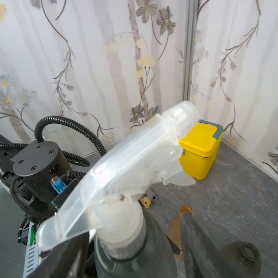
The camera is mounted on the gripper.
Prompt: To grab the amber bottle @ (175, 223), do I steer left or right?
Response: Right

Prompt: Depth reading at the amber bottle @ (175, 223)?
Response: Around 84 mm

